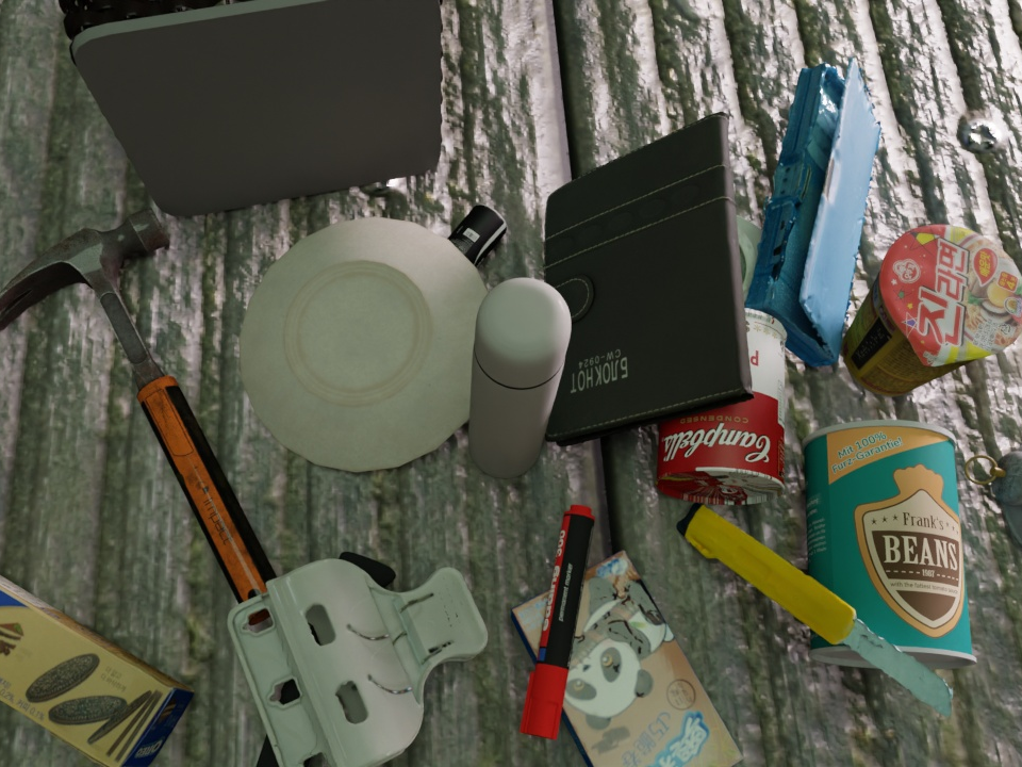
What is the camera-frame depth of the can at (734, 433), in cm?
67.8
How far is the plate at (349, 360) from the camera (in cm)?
69.3
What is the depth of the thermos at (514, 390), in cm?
60.0
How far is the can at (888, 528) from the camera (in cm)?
64.3
